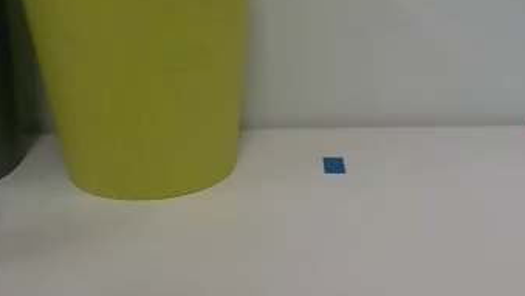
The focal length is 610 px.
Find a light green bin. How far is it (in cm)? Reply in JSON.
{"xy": [138, 28], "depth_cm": 43.4}
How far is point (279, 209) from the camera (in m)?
0.488
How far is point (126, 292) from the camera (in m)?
0.396
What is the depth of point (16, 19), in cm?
59.3
